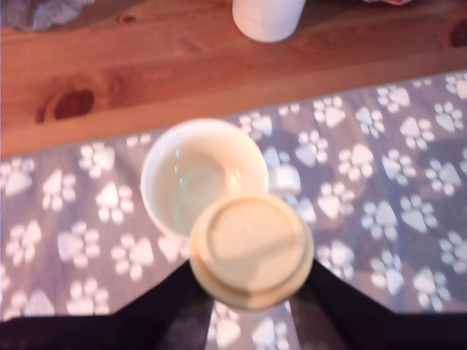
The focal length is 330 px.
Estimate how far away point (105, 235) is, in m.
0.270
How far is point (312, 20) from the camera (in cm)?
34.6
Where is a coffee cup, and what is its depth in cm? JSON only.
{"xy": [203, 176], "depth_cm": 28.5}
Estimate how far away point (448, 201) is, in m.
0.297
